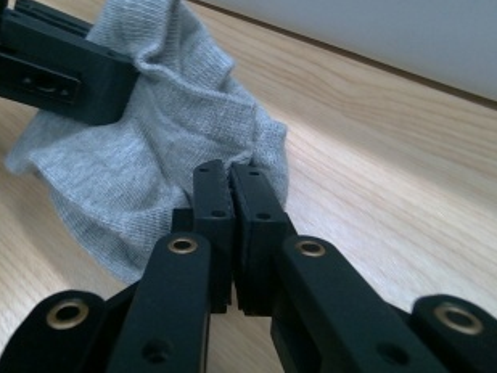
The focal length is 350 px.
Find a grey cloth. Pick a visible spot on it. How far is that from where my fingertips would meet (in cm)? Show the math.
Where the fingertips would meet: pixel (224, 200), depth ≈ 11.2 cm
Grey cloth: pixel (116, 168), depth ≈ 9.6 cm
Forward = object depth - fingertip depth = 9.6 - 11.2 = -1.6 cm
Right of the fingertips ≈ -3.1 cm
Down from the fingertips ≈ -1.0 cm
Distance = √(forward² + right² + down²) = √((-1.6)² + (-3.1)² + (-1.0)²) = 3.6 cm
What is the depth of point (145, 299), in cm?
5.5
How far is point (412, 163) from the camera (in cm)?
12.4
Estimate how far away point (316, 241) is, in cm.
7.1
